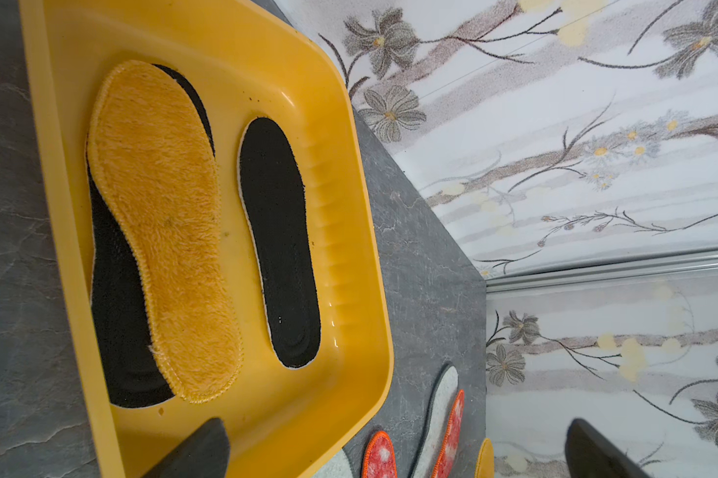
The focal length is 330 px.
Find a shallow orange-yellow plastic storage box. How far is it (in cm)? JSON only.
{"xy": [103, 13], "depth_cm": 22.0}
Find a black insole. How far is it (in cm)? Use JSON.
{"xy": [269, 176], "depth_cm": 32.2}
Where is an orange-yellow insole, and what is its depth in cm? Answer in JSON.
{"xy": [152, 160], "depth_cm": 22.6}
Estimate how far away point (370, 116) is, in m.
0.54
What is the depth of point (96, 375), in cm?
15.4
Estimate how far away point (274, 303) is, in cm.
30.7
